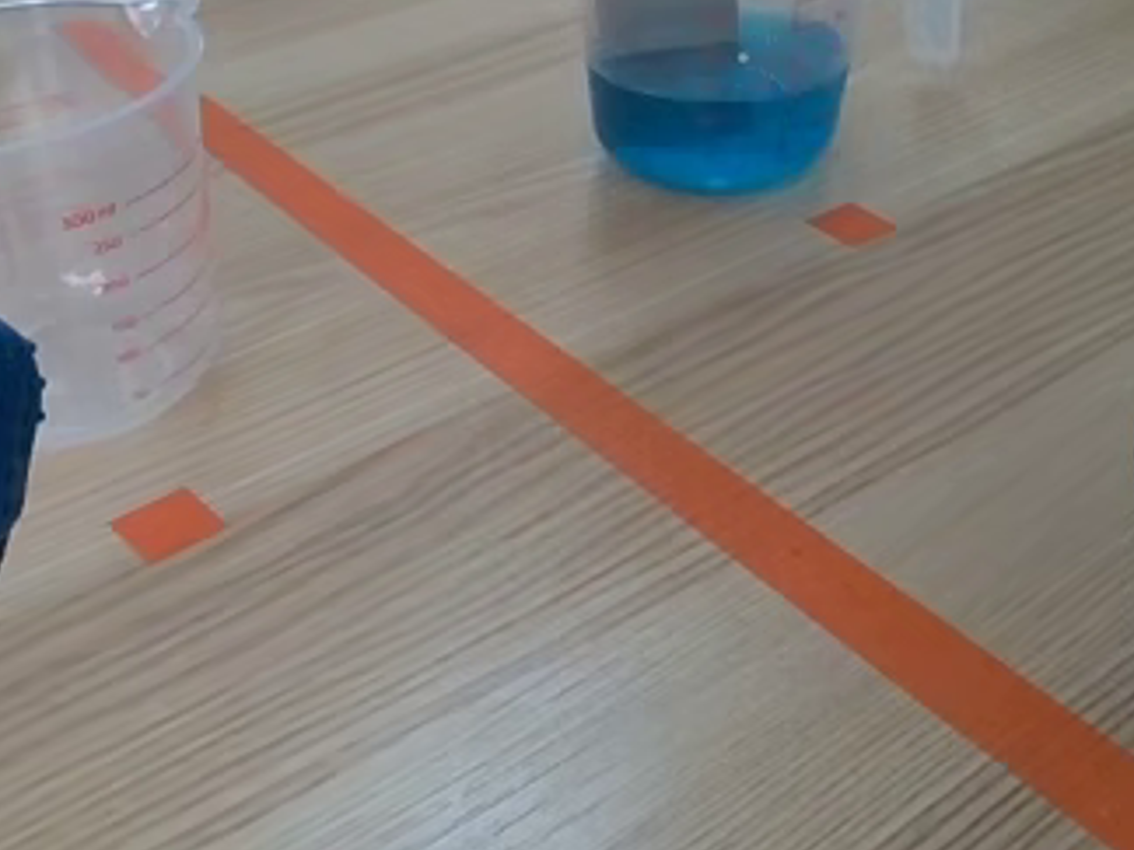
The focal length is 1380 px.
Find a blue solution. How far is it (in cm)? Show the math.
Pixel: (722, 117)
Edge pixels: (608, 146), (846, 75)
Size in pixels = sqrt((846 - 608)^2 + (146 - 75)^2) = 248 px
True size: about 7.3 cm
Distance = focal length * true size / size in pixels = 1380 * 7.3 / 248 = 40.6 cm
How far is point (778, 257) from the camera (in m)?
0.391
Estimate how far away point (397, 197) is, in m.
0.433
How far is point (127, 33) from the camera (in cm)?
33.8
